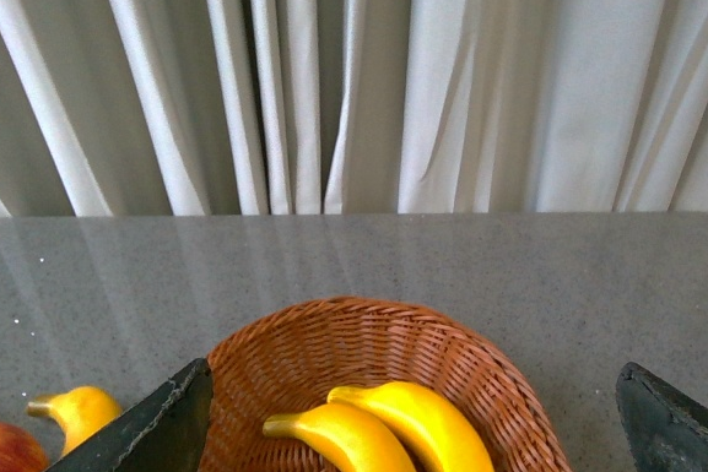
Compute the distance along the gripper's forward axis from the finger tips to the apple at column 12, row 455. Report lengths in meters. 0.116 meters
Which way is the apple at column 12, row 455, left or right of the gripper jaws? Left
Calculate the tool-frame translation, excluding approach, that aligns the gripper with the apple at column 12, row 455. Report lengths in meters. 0.223 meters to the left; 0.172 meters down
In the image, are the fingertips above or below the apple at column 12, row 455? Above
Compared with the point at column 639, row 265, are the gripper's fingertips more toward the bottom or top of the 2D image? Bottom
